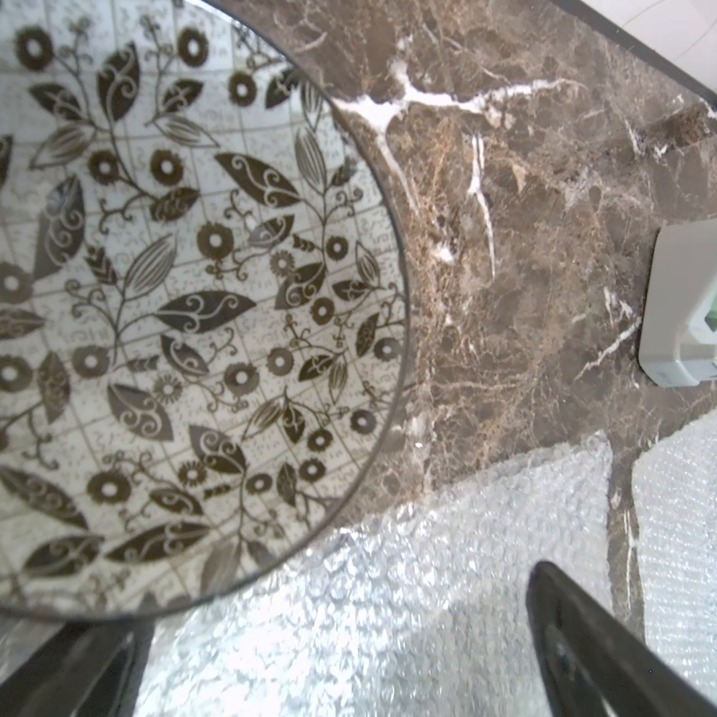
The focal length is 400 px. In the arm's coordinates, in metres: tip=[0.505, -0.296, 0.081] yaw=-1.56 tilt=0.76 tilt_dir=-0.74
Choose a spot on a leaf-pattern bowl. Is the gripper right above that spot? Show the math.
Leaf-pattern bowl: at (94, 310)
Spot straight below the gripper: (248, 515)
Offset right in the picture ~ -0.050 m
Offset up in the picture ~ 0.065 m
Picture right, in the arm's axes = (cos(yaw), sin(yaw)) = (cos(-1.56), sin(-1.56)) = (0.011, -1.000)
Picture up, in the arm's axes = (-sin(yaw), cos(yaw)) = (1.000, 0.011)
Move = offset right * picture right + offset up * picture up = -0.050 * (0.011, -1.000) + 0.065 * (1.000, 0.011) = (0.064, 0.051) m
Goal = tip + move = (0.505, -0.296) + (0.064, 0.051) = (0.569, -0.245) m
Length of the move = sqrt(0.064**2 + 0.051**2) = 0.082 m
Lined up (within 0.02 m)? 0.082 >= 0.02, so no
